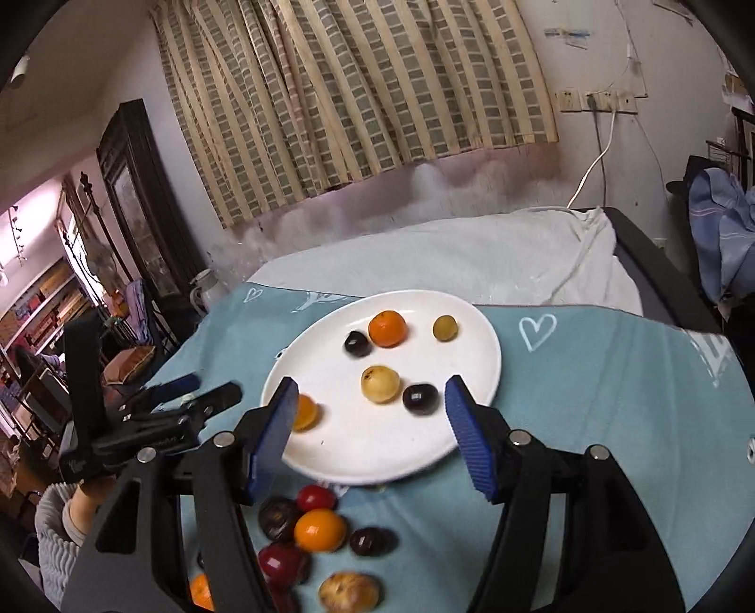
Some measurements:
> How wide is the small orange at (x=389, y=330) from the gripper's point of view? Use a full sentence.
To grasp the small orange at (x=389, y=330), the gripper must open about 4.4 cm.
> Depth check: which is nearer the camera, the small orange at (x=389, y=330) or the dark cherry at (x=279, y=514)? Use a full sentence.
The nearer to the camera, of the small orange at (x=389, y=330) and the dark cherry at (x=279, y=514), is the dark cherry.
